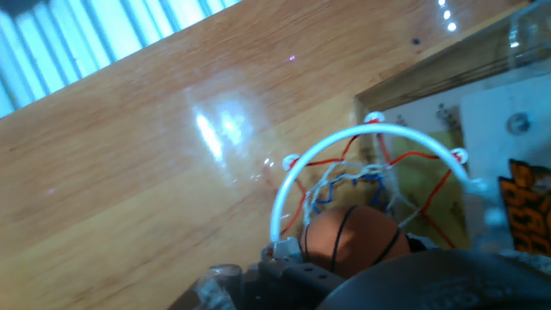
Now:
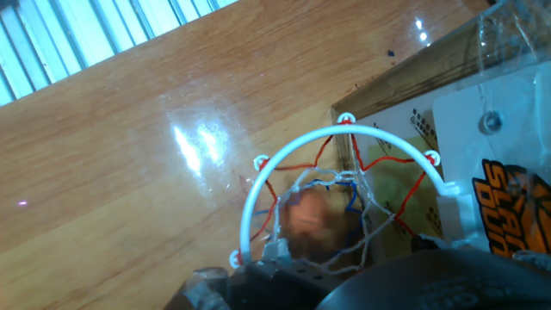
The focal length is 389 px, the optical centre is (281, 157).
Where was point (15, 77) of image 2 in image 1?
[48, 72]
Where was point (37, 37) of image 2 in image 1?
[67, 32]
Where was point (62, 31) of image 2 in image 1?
[91, 26]
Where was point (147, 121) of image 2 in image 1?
[174, 114]
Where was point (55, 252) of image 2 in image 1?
[90, 240]
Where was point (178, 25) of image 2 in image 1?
[204, 17]
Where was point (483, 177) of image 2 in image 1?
[509, 176]
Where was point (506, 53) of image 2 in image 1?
[538, 55]
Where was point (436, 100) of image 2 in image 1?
[464, 97]
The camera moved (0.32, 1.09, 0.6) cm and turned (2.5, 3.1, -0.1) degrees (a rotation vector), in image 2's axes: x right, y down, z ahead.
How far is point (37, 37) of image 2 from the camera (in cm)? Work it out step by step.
Same point in image 1: (67, 32)
Lens distortion: small
Without the rotation = (67, 32) rotated by (-2.5, -3.1, 0.1) degrees = (42, 46)
Parallax in y = 46 − 37 = 9 px, too small to triangulate
Estimated depth ≈ 49.0 cm
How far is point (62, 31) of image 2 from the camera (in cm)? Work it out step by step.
Same point in image 1: (91, 26)
Lens distortion: small
Without the rotation = (91, 26) rotated by (-2.5, -3.1, 0.1) degrees = (67, 41)
Parallax in y = 41 − 31 = 10 px
Pixels from centre = 41 − 157 = -116 px
Depth = (focal length × move down − pixels from centre × move ahead) ÷ parallax = (389 × 1.09 − (-116) × 0.6) ÷ 10 = (424.01 − (-69.6)) ÷ 10 = 493.61 ÷ 10 = 49.4 cm
